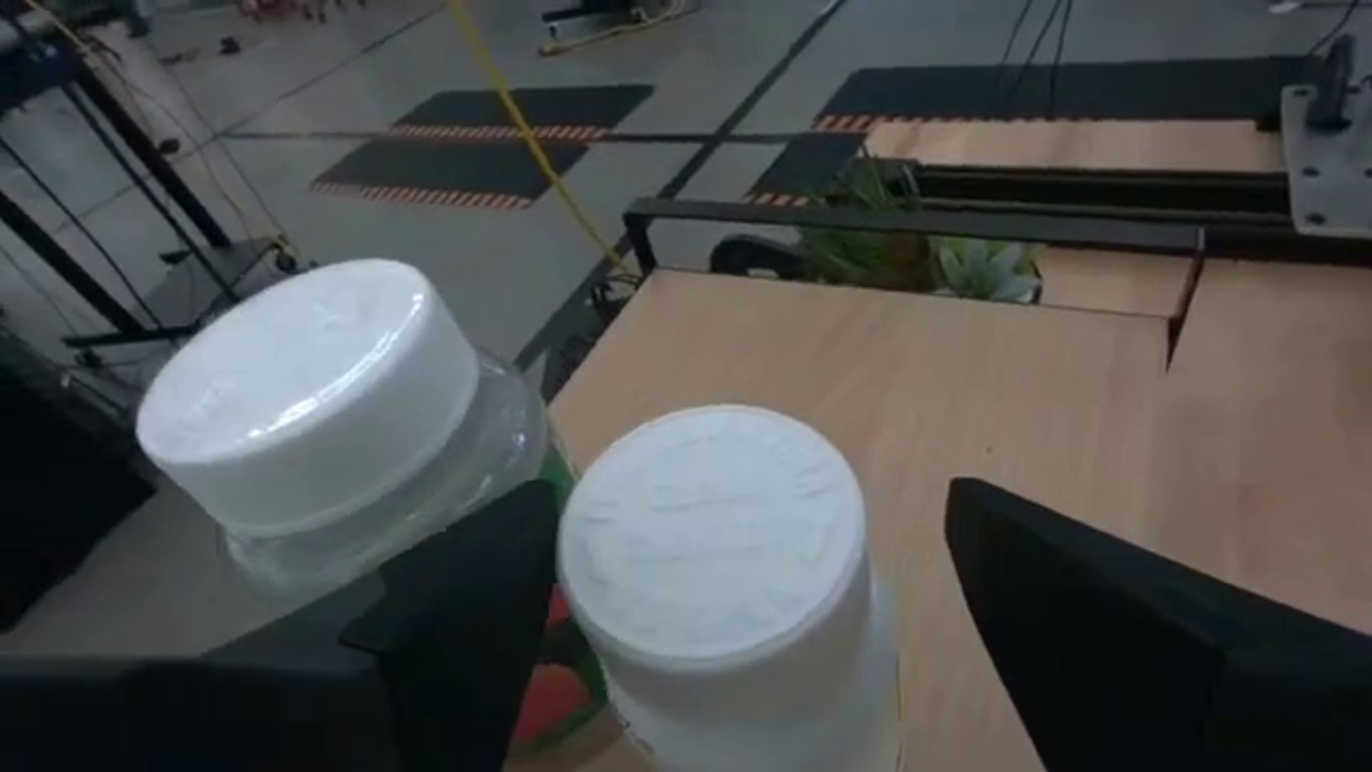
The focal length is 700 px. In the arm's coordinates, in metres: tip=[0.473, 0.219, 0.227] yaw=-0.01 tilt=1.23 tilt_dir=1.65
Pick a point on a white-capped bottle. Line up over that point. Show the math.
White-capped bottle: at (719, 545)
Spot straight below the gripper: (756, 513)
Offset right in the picture: about -0.003 m
Offset up in the picture: about -0.017 m
Picture right, in the arm's axes = (cos(yaw), sin(yaw)) = (cos(-0.01), sin(-0.01)) = (1.000, -0.010)
Picture up, in the arm's axes = (-sin(yaw), cos(yaw)) = (0.010, 1.000)
Move = offset right * picture right + offset up * picture up = -0.003 * (1.000, -0.010) + (-0.017) * (0.010, 1.000) = (-0.003, -0.017) m
Goal = tip + move = (0.473, 0.219) + (-0.003, -0.017) = (0.470, 0.202) m
Distance to move = sqrt((-0.003)^2 + (-0.017)^2) = 0.017 m
Lined up before moving (within 0.02 m)? 0.017 < 0.02, so yes
